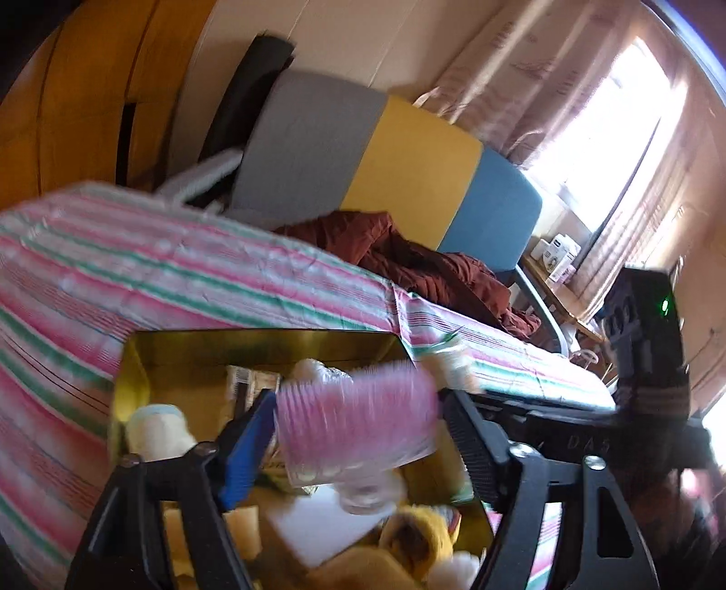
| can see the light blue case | Nope |
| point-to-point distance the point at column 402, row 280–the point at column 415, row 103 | 83.3 cm |
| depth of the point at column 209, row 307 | 29.2 cm |
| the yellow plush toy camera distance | 14.8 cm |
